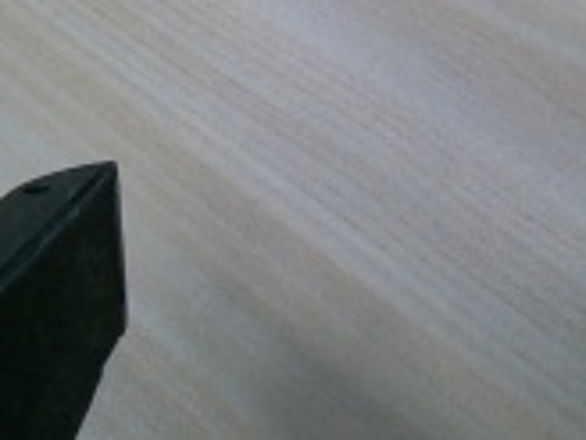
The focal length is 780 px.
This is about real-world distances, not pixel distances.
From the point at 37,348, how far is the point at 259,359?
0.054 m

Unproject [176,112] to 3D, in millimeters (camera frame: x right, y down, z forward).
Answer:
(-21, -20, 146)

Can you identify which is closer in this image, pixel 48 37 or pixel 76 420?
pixel 76 420

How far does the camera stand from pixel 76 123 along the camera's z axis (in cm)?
14.9

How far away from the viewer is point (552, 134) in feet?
0.430

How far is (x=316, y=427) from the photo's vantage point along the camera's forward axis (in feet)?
0.396

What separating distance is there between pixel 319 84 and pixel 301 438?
0.204 feet

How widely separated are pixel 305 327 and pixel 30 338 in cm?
5.9

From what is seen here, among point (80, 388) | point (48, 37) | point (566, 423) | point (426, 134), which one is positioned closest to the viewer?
point (80, 388)

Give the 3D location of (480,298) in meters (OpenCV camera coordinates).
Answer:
(0.030, 0.012, 0.123)

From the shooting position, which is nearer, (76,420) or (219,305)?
(76,420)

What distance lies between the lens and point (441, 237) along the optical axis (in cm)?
12.8

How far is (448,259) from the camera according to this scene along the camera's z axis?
0.127 metres

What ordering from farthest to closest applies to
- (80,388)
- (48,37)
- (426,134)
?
(48,37) > (426,134) > (80,388)

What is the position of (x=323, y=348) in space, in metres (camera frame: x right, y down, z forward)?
(0.005, 0.020, 0.125)

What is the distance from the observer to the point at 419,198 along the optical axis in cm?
13.1

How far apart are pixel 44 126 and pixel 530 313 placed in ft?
0.311

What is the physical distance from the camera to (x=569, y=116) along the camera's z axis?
0.433ft

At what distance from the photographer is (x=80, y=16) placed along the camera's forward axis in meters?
0.160

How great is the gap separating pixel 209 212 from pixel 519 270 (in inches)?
2.11

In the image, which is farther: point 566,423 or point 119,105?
point 119,105

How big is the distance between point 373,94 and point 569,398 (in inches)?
2.42

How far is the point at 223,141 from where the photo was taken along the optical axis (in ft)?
0.468
